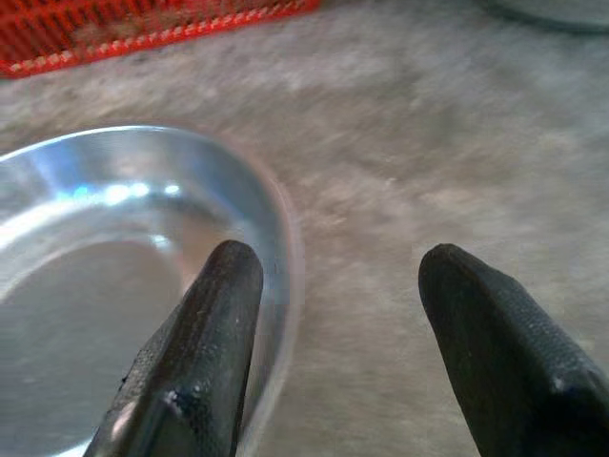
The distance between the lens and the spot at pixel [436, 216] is 0.16 m.
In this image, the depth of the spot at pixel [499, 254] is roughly 0.14 m.
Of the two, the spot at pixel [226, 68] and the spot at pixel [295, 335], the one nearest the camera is the spot at pixel [295, 335].
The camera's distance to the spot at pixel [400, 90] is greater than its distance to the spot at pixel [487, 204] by 0.06 m.
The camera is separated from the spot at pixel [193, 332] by 0.06 m.
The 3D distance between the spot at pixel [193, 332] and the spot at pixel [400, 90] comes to 0.19 m.
